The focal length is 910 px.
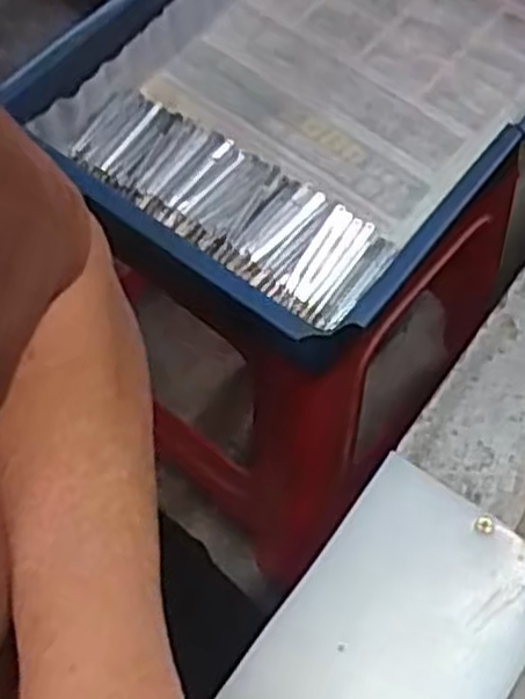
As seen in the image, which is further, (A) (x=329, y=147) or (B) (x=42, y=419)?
(A) (x=329, y=147)

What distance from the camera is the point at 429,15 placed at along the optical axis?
704 mm

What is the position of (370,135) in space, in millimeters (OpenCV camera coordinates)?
(79, -157, 662)

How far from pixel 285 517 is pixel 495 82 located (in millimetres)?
437

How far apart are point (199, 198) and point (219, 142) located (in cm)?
4.7

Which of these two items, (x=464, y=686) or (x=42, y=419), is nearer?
(x=42, y=419)

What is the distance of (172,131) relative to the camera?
631mm

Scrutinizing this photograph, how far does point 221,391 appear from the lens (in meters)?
1.044

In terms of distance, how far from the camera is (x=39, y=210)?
30.4 cm

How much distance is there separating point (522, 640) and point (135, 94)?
46.1 cm

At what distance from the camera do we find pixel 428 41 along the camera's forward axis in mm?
694

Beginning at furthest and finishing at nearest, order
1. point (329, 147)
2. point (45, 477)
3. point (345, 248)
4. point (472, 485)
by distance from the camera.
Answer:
point (329, 147) > point (345, 248) > point (472, 485) > point (45, 477)

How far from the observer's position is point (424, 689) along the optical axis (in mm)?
344

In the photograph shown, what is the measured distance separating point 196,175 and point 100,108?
8.8 centimetres

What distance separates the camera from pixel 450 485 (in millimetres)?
389

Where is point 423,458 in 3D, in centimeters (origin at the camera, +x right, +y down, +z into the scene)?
(7.1, 4.8, 39.5)

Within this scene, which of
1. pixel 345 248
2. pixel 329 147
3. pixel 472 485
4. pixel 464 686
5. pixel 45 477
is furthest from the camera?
pixel 329 147

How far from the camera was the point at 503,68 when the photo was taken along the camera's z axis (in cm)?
68.5

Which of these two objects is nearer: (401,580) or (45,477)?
(45,477)

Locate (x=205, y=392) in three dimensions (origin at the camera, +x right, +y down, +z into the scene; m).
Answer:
(-0.064, 0.050, 1.056)

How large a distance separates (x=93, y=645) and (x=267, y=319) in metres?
0.276

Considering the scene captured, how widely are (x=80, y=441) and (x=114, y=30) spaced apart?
406 millimetres

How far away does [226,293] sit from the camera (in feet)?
1.762
